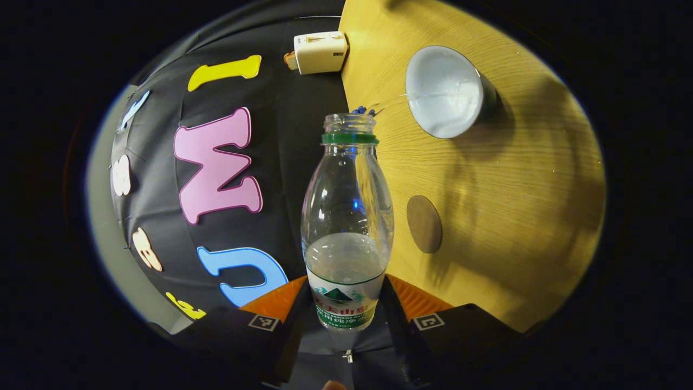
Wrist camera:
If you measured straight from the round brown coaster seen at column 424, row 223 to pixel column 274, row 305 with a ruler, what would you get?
21.8 cm
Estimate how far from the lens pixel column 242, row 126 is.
41.5 cm
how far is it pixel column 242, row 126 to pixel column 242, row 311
54.2 cm
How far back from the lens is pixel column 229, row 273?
45.6 cm
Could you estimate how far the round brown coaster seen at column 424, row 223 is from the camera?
23.4 cm
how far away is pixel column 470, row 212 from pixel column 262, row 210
50.4 cm
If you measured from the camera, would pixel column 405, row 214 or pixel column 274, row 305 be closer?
pixel column 274, row 305
